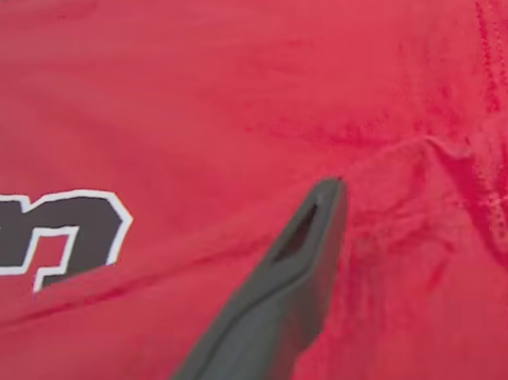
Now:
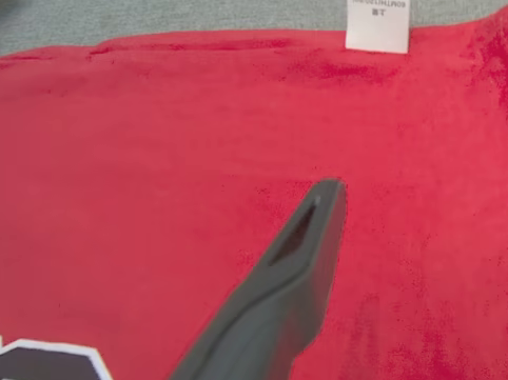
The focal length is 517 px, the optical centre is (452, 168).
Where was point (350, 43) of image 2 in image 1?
moved
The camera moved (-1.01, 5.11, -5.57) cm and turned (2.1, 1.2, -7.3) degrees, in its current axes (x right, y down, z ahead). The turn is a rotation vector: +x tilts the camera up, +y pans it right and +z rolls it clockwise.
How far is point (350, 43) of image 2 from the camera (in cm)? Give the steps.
Match in image 1: it moved, so can't triangulate
Depth by eye ≈ 21.0 cm
